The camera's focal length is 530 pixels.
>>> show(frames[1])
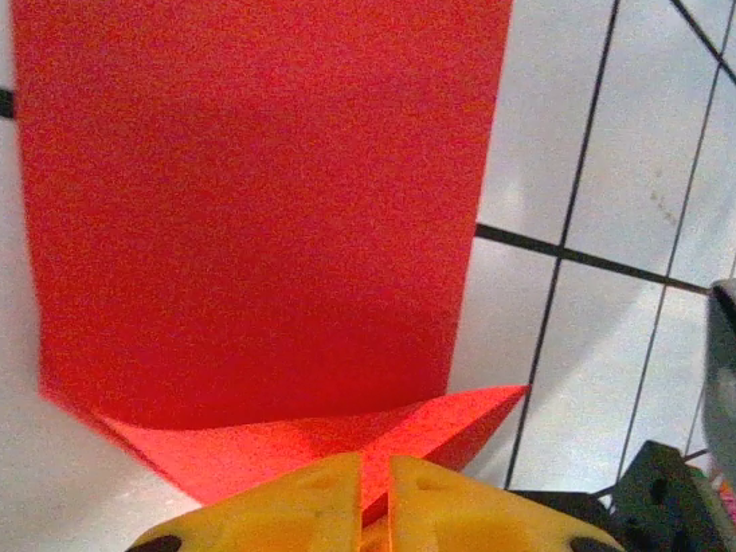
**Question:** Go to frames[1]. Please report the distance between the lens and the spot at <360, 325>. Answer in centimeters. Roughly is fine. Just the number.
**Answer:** 12

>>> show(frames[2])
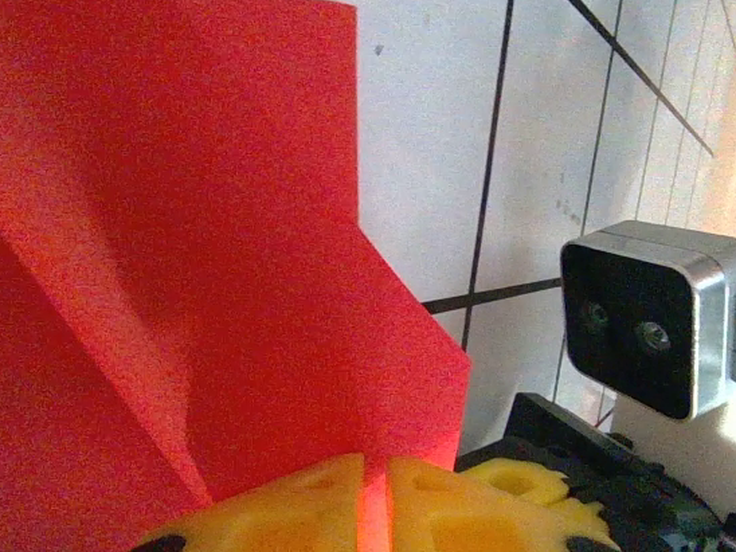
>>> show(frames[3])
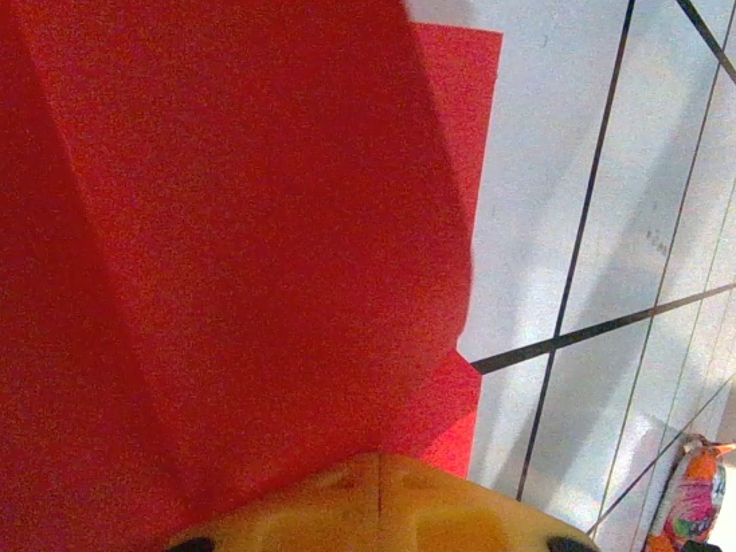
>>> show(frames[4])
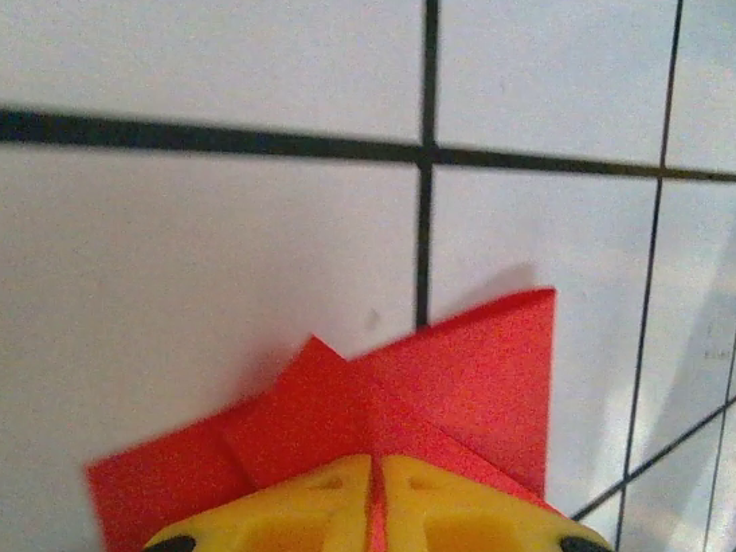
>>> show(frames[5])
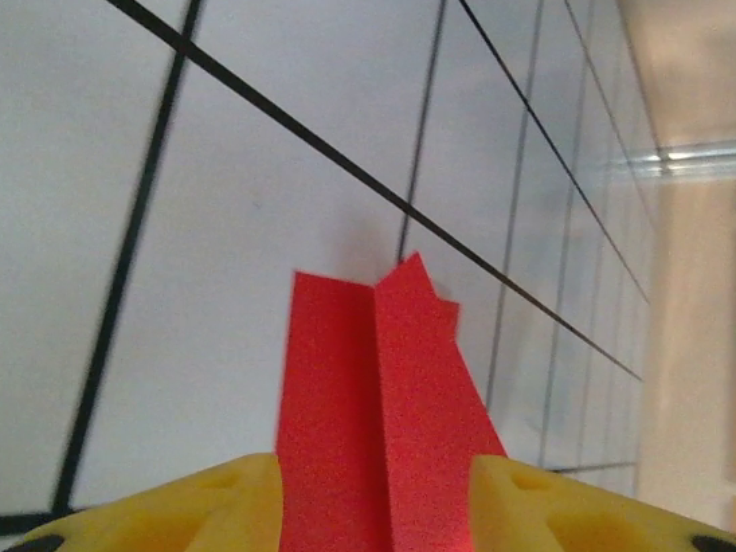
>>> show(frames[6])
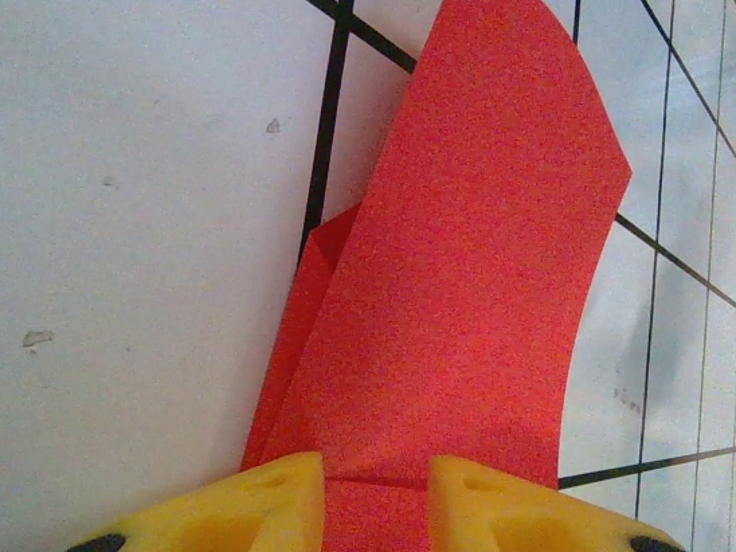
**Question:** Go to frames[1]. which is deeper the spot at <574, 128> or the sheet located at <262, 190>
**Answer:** spot at <574, 128>

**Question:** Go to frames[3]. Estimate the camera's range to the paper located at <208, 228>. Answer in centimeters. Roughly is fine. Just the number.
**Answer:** 6

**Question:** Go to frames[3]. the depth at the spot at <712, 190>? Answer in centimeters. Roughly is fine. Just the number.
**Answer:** 24

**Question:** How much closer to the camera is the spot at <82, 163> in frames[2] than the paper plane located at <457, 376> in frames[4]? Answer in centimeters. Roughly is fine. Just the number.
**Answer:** 4

